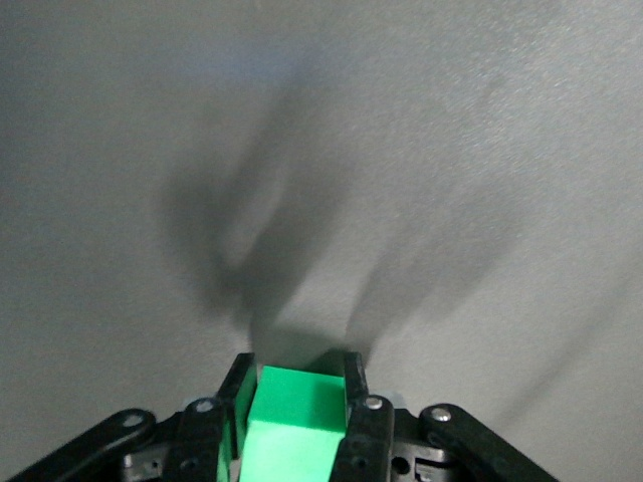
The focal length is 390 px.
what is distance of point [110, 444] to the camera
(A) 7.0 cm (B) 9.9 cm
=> B
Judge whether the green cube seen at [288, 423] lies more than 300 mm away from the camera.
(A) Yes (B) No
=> B
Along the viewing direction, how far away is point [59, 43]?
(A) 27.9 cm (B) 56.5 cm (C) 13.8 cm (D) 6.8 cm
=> C
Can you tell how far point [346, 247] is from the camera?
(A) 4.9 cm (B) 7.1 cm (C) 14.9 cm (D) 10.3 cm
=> C
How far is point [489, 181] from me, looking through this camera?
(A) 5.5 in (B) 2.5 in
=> A
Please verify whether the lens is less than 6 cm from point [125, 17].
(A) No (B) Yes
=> A
